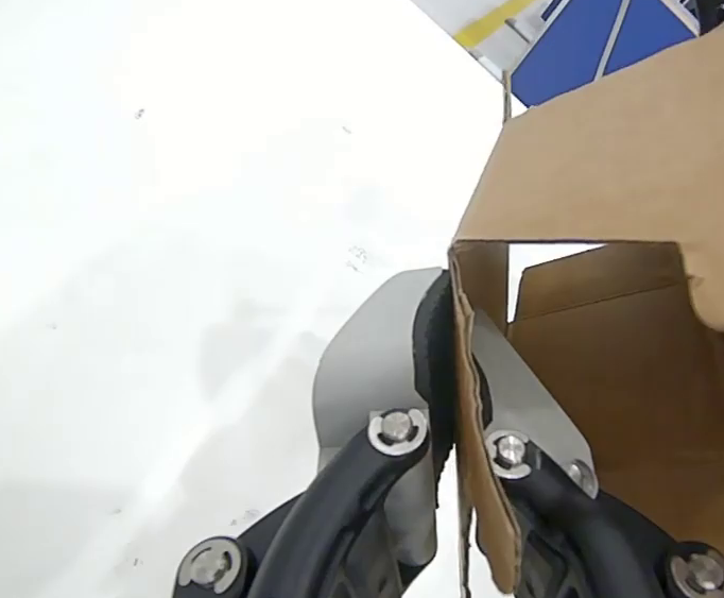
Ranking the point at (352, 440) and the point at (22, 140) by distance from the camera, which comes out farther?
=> The point at (22, 140)
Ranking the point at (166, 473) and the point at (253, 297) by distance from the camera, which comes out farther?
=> The point at (253, 297)
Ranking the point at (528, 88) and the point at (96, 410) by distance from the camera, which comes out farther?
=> The point at (528, 88)
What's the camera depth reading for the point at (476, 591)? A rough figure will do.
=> 11 inches
